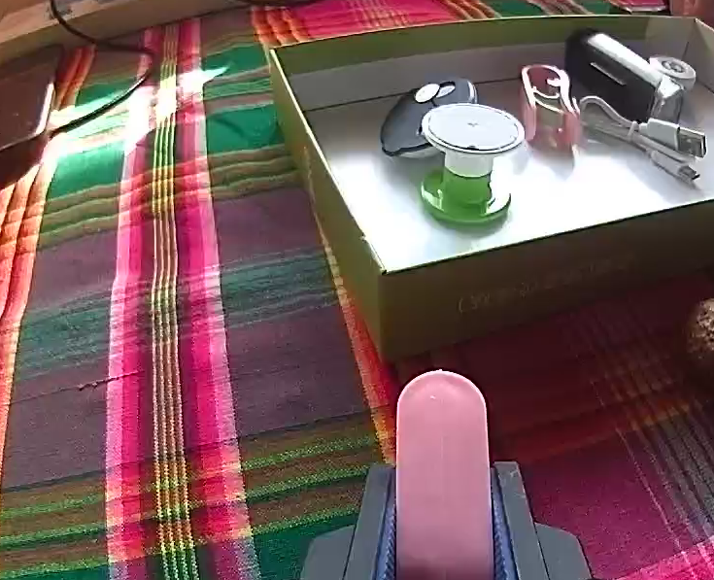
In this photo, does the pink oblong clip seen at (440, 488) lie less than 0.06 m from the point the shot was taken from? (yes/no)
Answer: No.
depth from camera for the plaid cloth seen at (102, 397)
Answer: 0.166 m.
